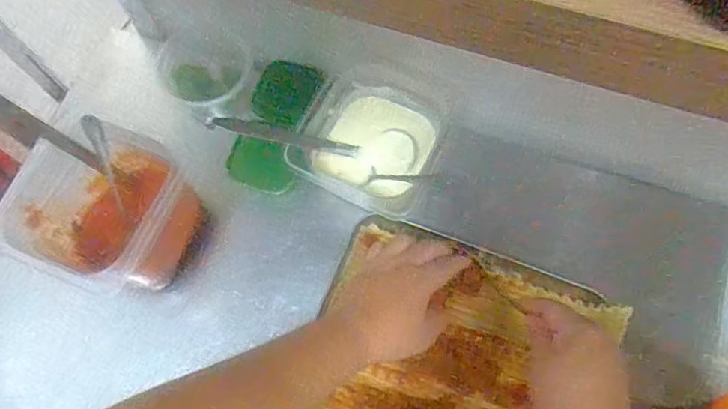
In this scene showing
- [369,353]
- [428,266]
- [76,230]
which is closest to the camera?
[369,353]

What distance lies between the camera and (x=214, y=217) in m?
0.614

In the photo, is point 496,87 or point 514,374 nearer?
point 514,374

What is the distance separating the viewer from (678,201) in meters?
0.599

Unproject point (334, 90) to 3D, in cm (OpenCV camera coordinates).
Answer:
(-3.3, -12.9, 58.9)

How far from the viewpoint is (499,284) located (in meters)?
0.591

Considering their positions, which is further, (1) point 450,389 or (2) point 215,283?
(2) point 215,283

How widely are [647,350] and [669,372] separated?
2.9 centimetres

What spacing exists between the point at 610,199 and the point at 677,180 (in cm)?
7.4

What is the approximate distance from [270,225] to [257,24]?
0.244 metres

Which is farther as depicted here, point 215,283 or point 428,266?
point 215,283

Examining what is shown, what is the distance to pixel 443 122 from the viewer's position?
593 mm

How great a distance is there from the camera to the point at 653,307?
58.4 centimetres

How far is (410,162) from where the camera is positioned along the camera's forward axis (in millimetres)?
611

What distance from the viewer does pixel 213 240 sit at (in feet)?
2.013

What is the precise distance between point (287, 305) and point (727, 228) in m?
0.500

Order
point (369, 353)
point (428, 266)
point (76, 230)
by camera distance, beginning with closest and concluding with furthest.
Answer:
point (369, 353) → point (428, 266) → point (76, 230)

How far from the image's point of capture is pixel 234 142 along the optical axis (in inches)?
24.37

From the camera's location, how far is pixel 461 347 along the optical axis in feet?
1.847

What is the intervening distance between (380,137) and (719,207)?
0.388 m

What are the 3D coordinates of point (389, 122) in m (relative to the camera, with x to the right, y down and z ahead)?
(0.031, -0.098, 0.625)

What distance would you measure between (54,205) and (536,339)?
49.6cm

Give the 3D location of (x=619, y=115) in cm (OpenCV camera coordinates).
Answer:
(29.9, -10.4, 61.0)
